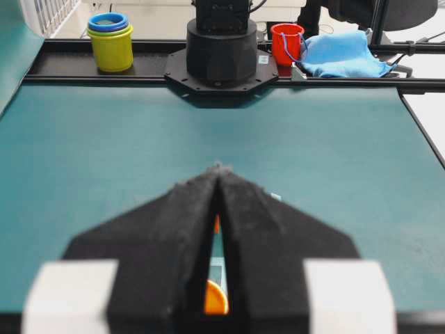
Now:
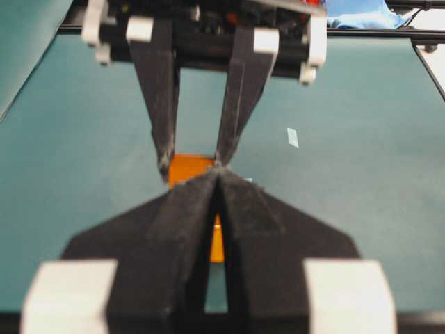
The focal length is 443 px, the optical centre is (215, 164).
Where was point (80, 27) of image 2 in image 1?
[49, 77]
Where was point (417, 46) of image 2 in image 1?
[404, 96]
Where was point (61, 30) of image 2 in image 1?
[27, 81]
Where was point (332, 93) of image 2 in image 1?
[318, 151]
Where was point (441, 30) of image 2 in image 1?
[430, 79]
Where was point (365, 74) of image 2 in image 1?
[352, 128]
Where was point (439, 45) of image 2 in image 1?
[427, 94]
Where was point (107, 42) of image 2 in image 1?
moved
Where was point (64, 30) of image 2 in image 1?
[30, 81]
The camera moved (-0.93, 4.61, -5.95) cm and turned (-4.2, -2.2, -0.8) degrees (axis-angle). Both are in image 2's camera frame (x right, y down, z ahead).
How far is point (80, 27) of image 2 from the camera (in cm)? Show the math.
Same point in image 1: (49, 77)
Lens distortion: small
Without the rotation = (49, 77) rotated by (4.2, 2.2, 0.8) degrees = (67, 42)
Shift in y = 42 - 27 = 15 px
Pixels from centre = 42 - 164 = -122 px
Depth = (focal length * move down - pixels from centre * move ahead) / shift = (443 * 4.61 - (-122) * (-5.95)) / 15 = (2042.23 - 725.9) / 15 = 1316.33 / 15 = 87.8 cm
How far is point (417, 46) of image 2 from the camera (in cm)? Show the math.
Same point in image 1: (404, 96)
Lens distortion: small
Without the rotation = (404, 96) rotated by (4.2, 2.2, 0.8) degrees = (428, 64)
Shift in y = 64 - 46 = 18 px
Pixels from centre = 64 - 164 = -100 px
Depth = (focal length * move down - pixels from centre * move ahead) / shift = (443 * 4.61 - (-100) * (-5.95)) / 18 = (2042.23 - 595) / 18 = 1447.23 / 18 = 80.4 cm
